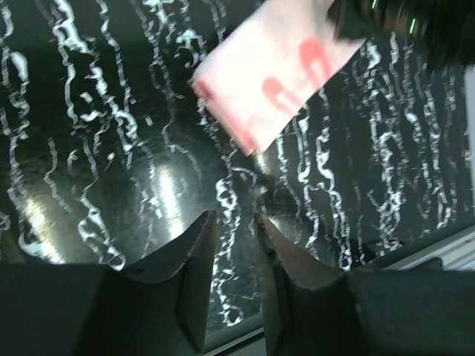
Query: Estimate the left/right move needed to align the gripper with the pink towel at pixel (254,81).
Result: right: 2.0 cm
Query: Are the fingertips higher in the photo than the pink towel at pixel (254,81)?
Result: no
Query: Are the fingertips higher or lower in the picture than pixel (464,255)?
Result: higher
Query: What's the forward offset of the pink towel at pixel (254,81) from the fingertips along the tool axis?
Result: 23.4 cm
